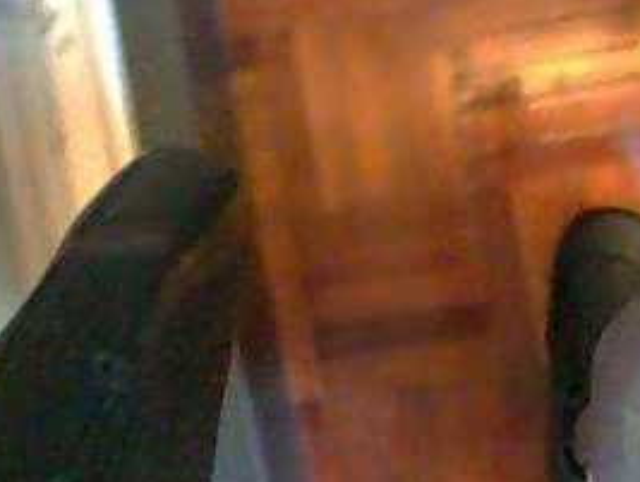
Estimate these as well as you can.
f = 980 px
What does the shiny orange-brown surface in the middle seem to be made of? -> Wood
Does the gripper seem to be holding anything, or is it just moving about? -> Just moving, nothing held
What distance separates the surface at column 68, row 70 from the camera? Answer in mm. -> Around 642 mm.
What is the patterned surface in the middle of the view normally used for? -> Walking on
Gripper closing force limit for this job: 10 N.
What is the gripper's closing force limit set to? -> 10 N
